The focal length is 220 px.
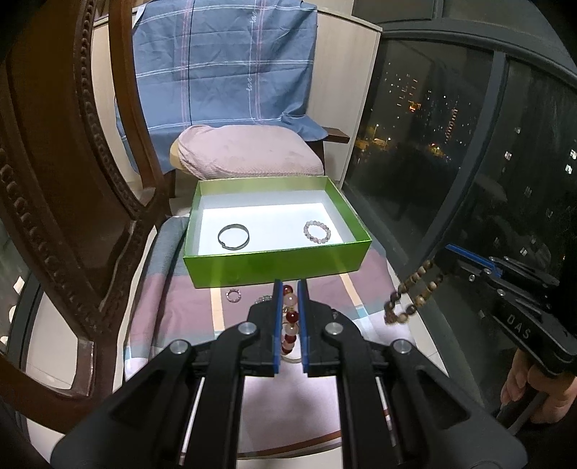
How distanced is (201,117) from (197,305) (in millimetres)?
864

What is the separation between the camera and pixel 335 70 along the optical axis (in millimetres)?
918

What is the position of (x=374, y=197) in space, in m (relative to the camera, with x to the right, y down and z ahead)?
(0.481, -0.178, 1.161)

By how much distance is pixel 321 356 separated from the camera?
0.07m

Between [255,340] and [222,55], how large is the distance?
1.10m

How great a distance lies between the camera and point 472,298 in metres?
0.56

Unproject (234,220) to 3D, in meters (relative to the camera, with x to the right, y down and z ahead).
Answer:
(-0.107, -0.018, 0.435)

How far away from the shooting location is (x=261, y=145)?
0.57 meters

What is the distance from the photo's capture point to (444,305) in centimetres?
68.7

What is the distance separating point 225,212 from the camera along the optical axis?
45.0 cm

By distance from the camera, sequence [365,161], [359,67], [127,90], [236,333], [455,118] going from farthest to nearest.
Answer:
1. [365,161]
2. [359,67]
3. [455,118]
4. [127,90]
5. [236,333]

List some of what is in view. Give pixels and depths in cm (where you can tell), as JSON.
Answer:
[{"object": "green box", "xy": [278, 265], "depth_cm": 31.0}, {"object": "small beaded ring", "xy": [233, 295]}, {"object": "brown wooden bead bracelet", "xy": [411, 292]}, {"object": "dark metal bangle", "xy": [233, 236]}, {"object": "pale pink bead bracelet", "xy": [316, 231]}]

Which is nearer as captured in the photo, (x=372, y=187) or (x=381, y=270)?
(x=381, y=270)

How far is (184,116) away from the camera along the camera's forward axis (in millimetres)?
806

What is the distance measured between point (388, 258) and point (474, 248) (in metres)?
0.49

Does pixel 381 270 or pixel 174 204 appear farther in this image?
pixel 174 204

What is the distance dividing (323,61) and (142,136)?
1.01 meters

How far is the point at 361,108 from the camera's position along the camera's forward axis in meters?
1.09
